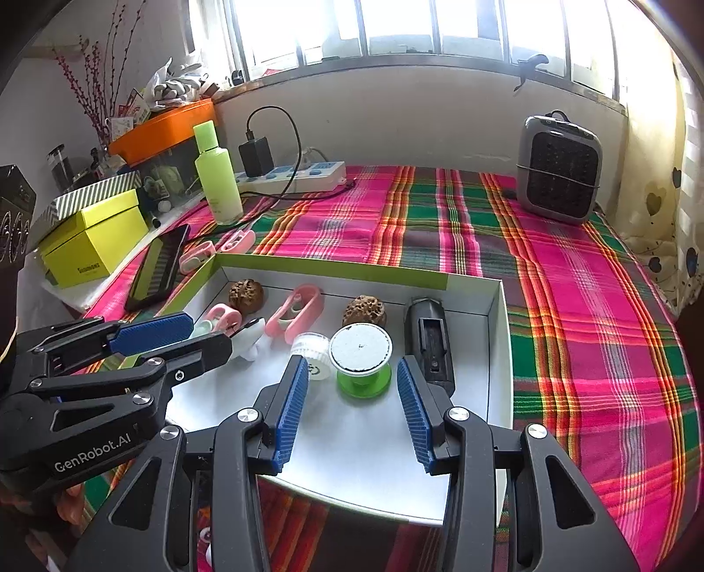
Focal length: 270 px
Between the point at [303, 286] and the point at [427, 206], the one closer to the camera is the point at [303, 286].
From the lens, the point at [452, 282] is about 17.3 cm away.
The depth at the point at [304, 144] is 52.5 cm.
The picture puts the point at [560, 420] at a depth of 11.4 cm.
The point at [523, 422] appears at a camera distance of 12.2 cm.
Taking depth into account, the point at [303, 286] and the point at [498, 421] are 15.9 cm apart.
